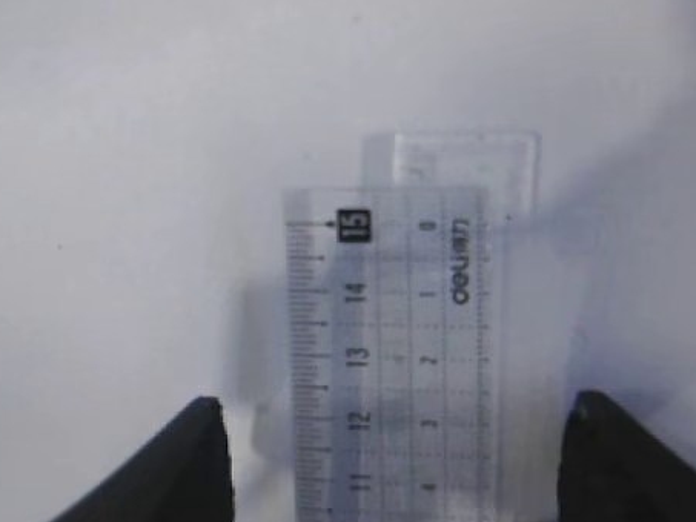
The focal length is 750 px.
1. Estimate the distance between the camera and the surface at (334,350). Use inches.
4.6
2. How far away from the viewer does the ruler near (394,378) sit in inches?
4.5
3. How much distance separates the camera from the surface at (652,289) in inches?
4.7
